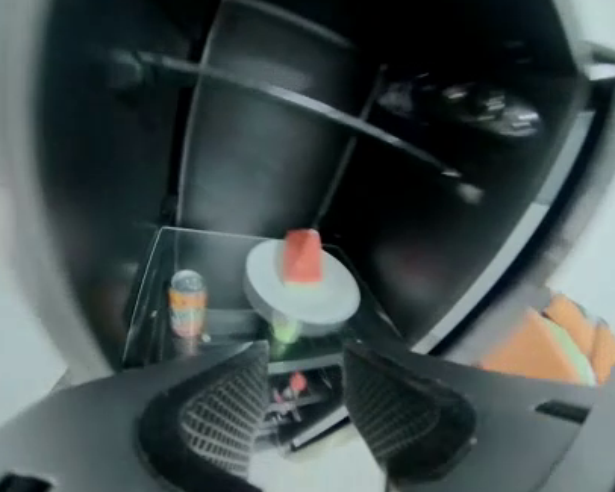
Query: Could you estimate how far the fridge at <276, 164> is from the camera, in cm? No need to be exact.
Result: 37
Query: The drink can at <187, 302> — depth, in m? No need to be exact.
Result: 0.32
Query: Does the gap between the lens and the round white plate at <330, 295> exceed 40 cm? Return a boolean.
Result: False
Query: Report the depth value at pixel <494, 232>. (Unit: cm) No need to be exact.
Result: 19
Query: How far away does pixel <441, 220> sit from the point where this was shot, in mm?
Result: 244
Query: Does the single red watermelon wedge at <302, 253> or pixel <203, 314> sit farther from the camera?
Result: pixel <203, 314>
